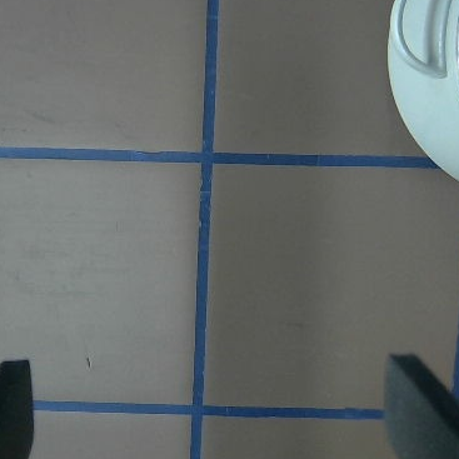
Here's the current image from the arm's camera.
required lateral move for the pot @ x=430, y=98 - right
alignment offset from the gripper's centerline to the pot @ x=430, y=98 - right 7.1 in / up 3.0 in
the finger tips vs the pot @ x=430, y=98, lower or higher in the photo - lower
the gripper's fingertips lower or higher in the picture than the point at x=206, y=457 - higher
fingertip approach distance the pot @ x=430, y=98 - 10.2 in
